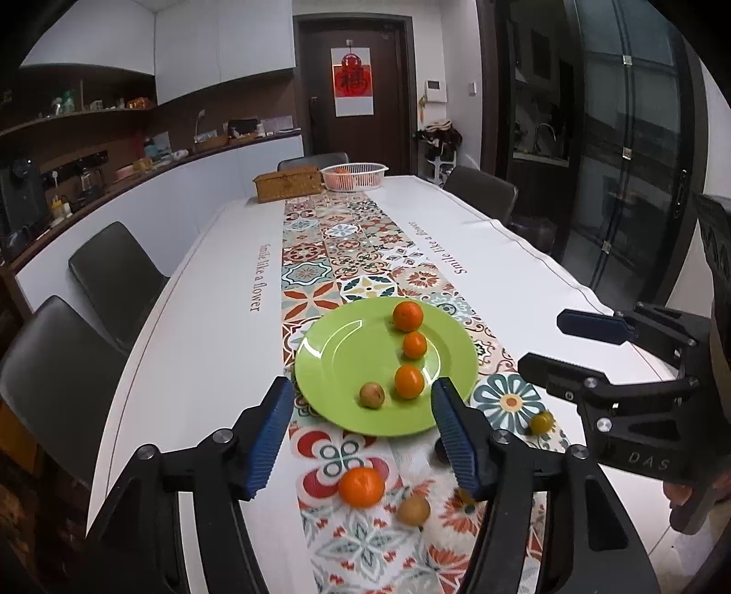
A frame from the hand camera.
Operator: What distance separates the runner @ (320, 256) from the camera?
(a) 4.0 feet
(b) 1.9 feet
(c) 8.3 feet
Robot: b
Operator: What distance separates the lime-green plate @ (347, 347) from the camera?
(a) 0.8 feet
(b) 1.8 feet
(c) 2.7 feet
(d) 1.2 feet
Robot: d
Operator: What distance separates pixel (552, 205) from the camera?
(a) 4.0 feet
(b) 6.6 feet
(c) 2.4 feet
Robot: b
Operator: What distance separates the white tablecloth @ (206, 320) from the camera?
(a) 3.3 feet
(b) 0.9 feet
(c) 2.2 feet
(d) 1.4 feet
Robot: d
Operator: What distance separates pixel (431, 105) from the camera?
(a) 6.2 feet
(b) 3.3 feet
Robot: a
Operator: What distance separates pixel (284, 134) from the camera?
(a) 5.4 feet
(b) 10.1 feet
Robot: a
